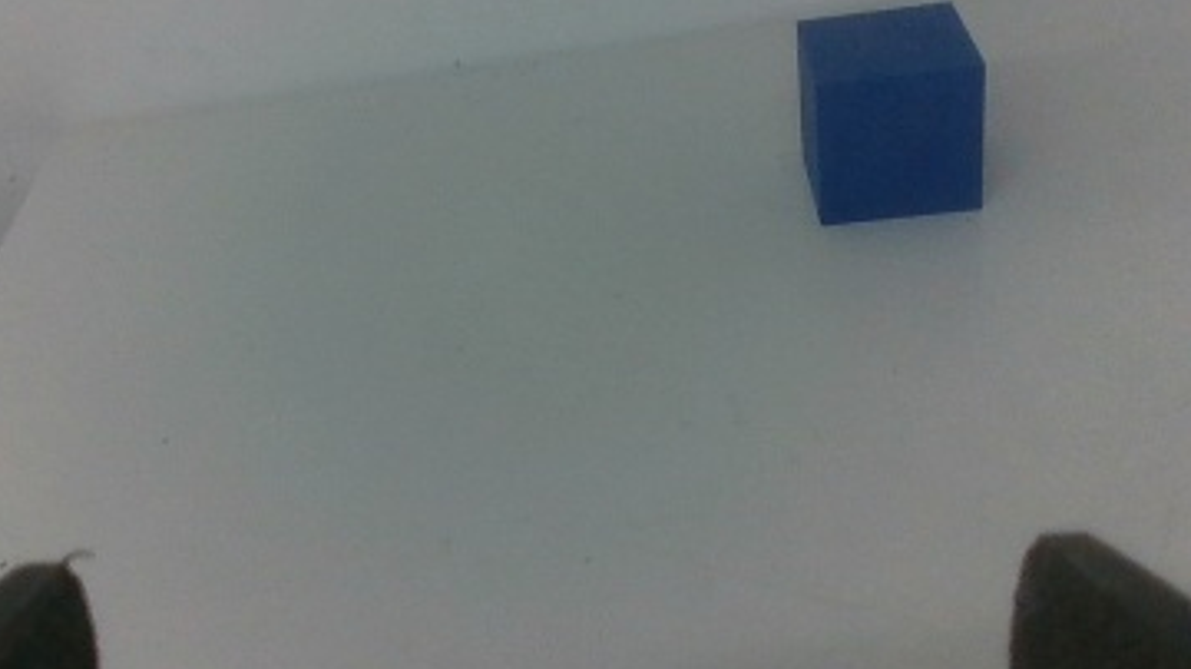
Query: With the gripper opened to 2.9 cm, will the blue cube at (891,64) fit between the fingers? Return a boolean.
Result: False
